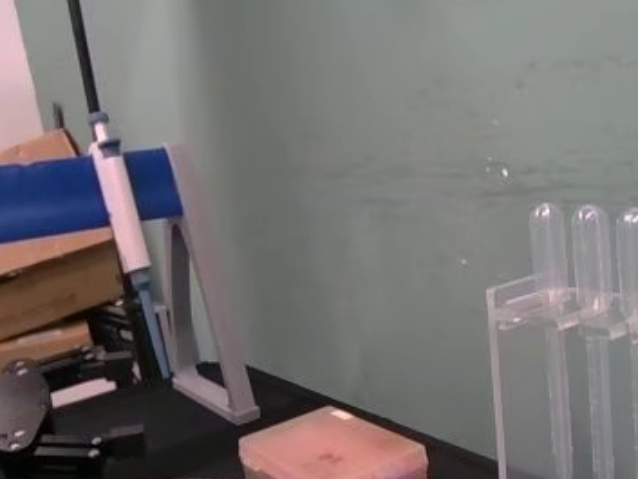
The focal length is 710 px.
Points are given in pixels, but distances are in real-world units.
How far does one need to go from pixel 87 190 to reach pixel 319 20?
22.17 inches

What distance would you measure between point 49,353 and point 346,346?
915mm

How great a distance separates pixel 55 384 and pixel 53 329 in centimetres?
150.8

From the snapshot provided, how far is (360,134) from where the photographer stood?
3.488ft

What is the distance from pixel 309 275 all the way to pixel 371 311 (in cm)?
17.7

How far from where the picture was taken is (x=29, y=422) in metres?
0.41

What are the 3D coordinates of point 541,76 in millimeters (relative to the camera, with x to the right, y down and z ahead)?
(240, -174, 772)

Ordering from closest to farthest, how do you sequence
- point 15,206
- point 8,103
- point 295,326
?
1. point 15,206
2. point 295,326
3. point 8,103

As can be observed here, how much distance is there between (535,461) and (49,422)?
0.28m

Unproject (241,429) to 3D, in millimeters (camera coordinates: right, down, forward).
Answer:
(-73, 180, 666)

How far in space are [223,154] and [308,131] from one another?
32.7cm

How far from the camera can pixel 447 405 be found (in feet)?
3.33

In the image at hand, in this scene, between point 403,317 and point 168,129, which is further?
point 168,129

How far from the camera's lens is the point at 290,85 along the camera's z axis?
119.6 cm

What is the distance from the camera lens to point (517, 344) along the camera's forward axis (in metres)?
0.30

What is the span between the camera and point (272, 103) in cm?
125.9

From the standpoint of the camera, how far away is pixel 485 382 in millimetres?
935

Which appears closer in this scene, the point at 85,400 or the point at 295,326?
the point at 85,400

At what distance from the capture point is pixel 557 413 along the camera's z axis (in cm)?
30.4

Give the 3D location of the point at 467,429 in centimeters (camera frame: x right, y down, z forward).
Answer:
(21.0, 26.9, 98.3)

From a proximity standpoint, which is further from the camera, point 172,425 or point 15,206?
point 172,425

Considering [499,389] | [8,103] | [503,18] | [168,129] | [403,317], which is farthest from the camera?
[8,103]

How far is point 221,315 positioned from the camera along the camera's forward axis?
698 mm
